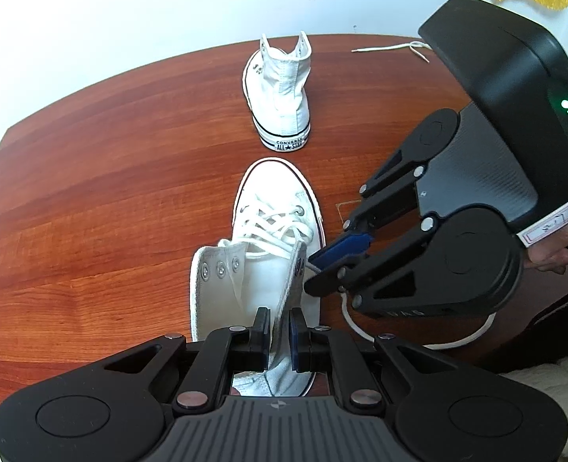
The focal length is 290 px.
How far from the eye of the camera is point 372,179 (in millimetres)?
189

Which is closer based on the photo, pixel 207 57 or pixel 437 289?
pixel 437 289

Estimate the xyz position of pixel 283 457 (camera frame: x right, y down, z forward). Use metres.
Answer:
(0.000, 0.041, 0.042)

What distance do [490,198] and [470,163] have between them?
0.03 meters

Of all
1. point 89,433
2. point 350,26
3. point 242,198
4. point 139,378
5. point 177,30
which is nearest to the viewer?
point 89,433

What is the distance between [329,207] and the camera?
33.2cm

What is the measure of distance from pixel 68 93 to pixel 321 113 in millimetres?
638

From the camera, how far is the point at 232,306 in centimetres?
17.2

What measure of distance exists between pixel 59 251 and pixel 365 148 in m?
0.44

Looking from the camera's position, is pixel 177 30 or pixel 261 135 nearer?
pixel 261 135

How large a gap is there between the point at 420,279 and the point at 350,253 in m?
0.08

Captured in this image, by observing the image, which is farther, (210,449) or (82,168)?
(82,168)

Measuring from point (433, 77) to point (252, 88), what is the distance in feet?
1.24

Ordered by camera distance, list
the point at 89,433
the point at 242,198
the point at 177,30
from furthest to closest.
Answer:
the point at 177,30, the point at 242,198, the point at 89,433

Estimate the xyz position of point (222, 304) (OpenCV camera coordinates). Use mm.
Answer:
(-36, 42, 165)

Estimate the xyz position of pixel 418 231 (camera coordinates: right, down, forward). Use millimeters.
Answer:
(64, 0, 130)

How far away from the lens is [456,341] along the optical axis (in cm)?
24.8

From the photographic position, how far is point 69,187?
0.37m

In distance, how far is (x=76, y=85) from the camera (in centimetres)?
53.3

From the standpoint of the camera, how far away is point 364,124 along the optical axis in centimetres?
40.5

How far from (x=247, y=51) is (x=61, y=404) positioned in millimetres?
649

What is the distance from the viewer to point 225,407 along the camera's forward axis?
56mm

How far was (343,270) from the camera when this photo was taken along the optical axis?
0.570 feet
